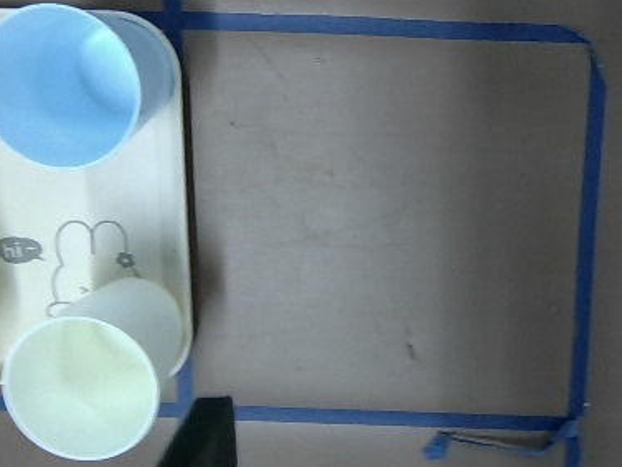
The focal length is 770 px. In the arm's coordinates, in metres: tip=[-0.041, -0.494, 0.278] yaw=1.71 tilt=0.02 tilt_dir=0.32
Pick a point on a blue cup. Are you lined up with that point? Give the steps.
Blue cup: at (58, 84)
Going straight down, the gripper lands at: (439, 169)
Gap right in the image: about -0.205 m
Gap up in the image: about 0.055 m
Image right, in the arm's axes = (cos(yaw), sin(yaw)) = (cos(1.71), sin(1.71)) = (-0.139, 0.990)
Image up, in the arm's axes = (-sin(yaw), cos(yaw)) = (-0.990, -0.139)
Move = gap right * image right + gap up * image up = -0.205 * (-0.139, 0.990) + 0.055 * (-0.990, -0.139) = (-0.026, -0.211) m
Target = tip + move = (-0.041, -0.494) + (-0.026, -0.211) = (-0.067, -0.705) m
Length of the move = sqrt((-0.026)^2 + (-0.211)^2) = 0.213 m
Lined up (within 0.02 m)? 0.213 >= 0.02, so no
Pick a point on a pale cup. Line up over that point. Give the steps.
Pale cup: at (83, 390)
Going straight down, the gripper lands at: (439, 169)
Gap right in the image: about -0.201 m
Gap up in the image: about -0.114 m
Image right, in the arm's axes = (cos(yaw), sin(yaw)) = (cos(1.71), sin(1.71)) = (-0.139, 0.990)
Image up, in the arm's axes = (-sin(yaw), cos(yaw)) = (-0.990, -0.139)
Move = gap right * image right + gap up * image up = -0.201 * (-0.139, 0.990) + (-0.114) * (-0.990, -0.139) = (0.141, -0.183) m
Target = tip + move = (-0.041, -0.494) + (0.141, -0.183) = (0.100, -0.677) m
Length of the move = sqrt(0.141^2 + (-0.183)^2) = 0.231 m
Lined up before moving (within 0.02 m)? 0.231 >= 0.02, so no
